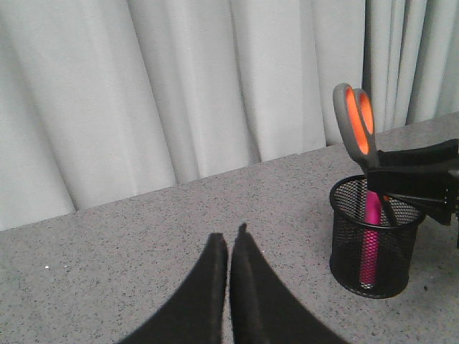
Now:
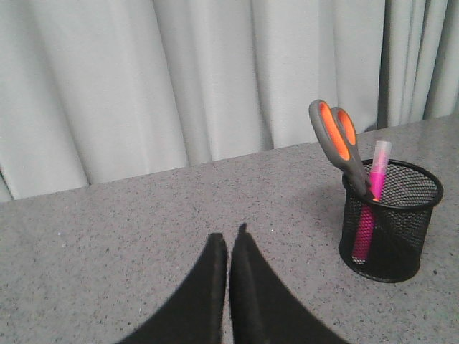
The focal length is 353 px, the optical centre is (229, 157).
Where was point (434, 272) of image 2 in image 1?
[425, 288]
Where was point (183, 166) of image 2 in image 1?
[171, 185]
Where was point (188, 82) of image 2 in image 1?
[172, 102]
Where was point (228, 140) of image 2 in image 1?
[215, 156]
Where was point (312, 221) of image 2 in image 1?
[303, 239]
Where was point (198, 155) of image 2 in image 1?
[185, 173]
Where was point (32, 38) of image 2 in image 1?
[7, 68]
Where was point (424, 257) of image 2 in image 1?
[414, 272]
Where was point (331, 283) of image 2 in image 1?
[325, 306]
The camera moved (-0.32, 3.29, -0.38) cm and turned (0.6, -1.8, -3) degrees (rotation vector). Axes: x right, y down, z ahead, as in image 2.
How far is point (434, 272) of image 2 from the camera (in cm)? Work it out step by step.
In image 1: (425, 288)
Lens distortion: small
Without the rotation = (425, 288) rotated by (-0.6, 1.8, 3) degrees = (433, 305)
Shift in y = 305 - 272 = 33 px
Pixels from centre = 305 - 157 = 148 px
Depth = (focal length * move down - pixels from centre * move ahead) / shift = (353 * 3.29 - 148 * (-0.38)) / 33 = (1161.37 - (-56.24)) / 33 = 1217.61 / 33 = 36.9 cm
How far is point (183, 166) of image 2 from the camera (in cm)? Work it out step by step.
In image 1: (171, 185)
Lens distortion: small
Without the rotation = (171, 185) rotated by (-0.6, 1.8, 3) degrees = (181, 186)
Shift in y = 186 - 166 = 20 px
Pixels from centre = 186 - 157 = 29 px
Depth = (focal length * move down - pixels from centre * move ahead) / shift = (353 * 3.29 - 29 * (-0.38)) / 20 = (1161.37 - (-11.02)) / 20 = 1172.39 / 20 = 58.6 cm
